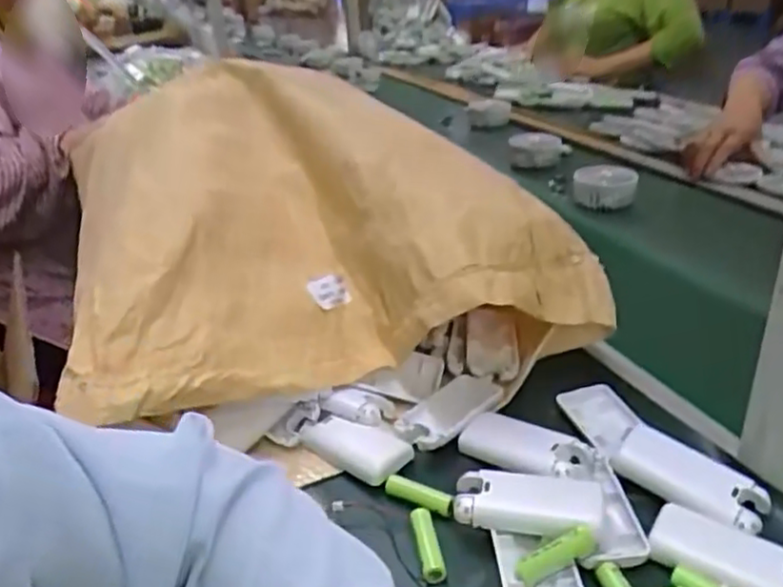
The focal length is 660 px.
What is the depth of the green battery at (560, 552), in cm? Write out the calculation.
Edge pixels: (517, 578), (593, 533)
True span ≈ 5.3 cm
Span in the image = √((593 − 517)² + (578 − 533)²) = 88 px
Depth = focal length × true span / span in the image = 660 × 5.3 / 88 = 39.8 cm
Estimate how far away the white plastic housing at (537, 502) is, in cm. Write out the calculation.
Edge pixels: (453, 497), (604, 513)
True span ≈ 9.9 cm
Span in the image = √((604 − 453)² + (513 − 497)²) = 152 px
Depth = focal length × true span / span in the image = 660 × 9.9 / 152 = 43.0 cm
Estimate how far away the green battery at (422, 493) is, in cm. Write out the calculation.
Edge pixels: (385, 482), (452, 508)
True span ≈ 5.1 cm
Span in the image = √((452 − 385)² + (508 − 482)²) = 72 px
Depth = focal length × true span / span in the image = 660 × 5.1 / 72 = 46.7 cm
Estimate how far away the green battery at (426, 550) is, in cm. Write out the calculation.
Edge pixels: (419, 507), (436, 584)
True span ≈ 5.1 cm
Span in the image = √((436 − 419)² + (584 − 507)²) = 79 px
Depth = focal length × true span / span in the image = 660 × 5.1 / 79 = 42.6 cm
